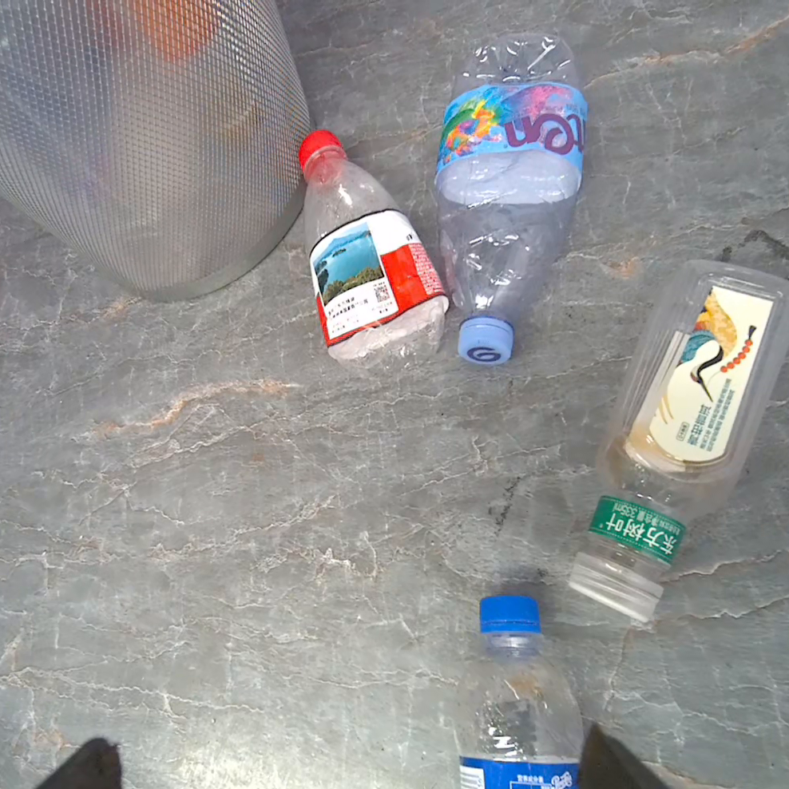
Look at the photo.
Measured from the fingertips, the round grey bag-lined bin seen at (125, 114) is 0.31m away.
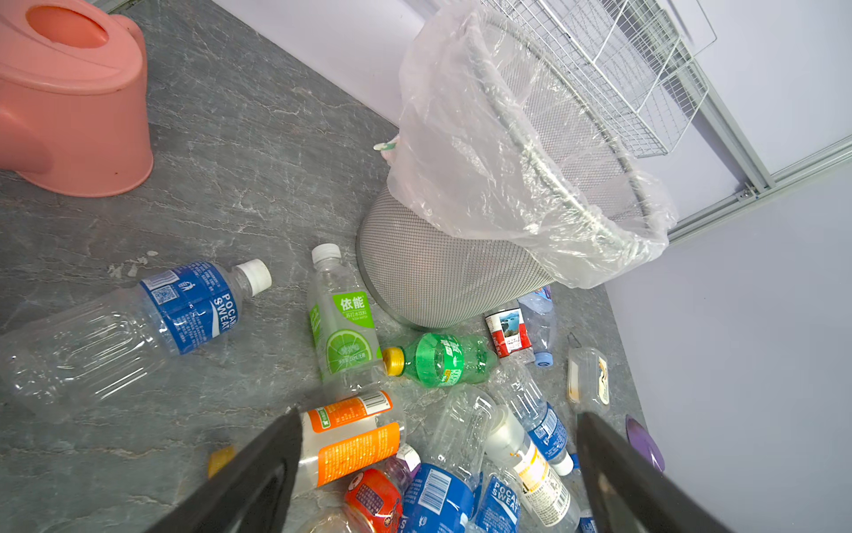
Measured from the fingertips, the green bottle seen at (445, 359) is 0.28m away.
